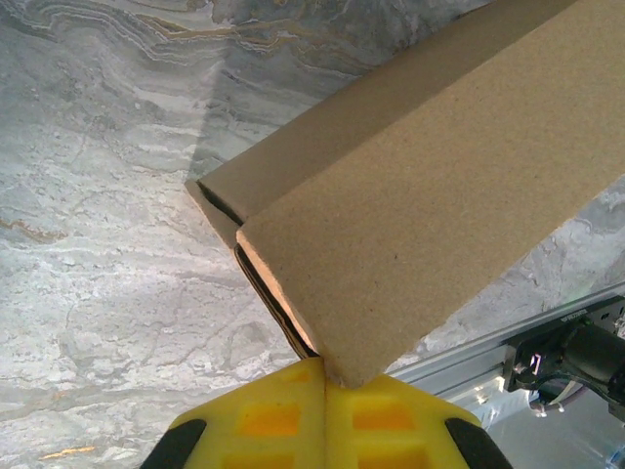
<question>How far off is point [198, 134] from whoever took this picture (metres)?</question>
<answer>Estimated at 0.200m.</answer>
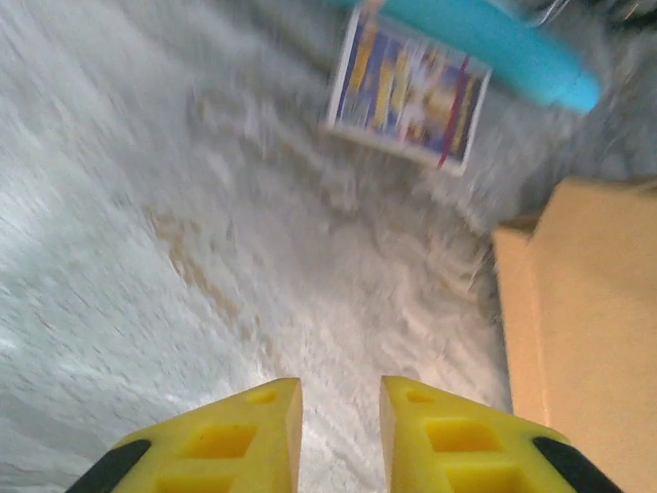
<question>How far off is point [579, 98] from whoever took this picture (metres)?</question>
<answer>Estimated at 0.253m.</answer>
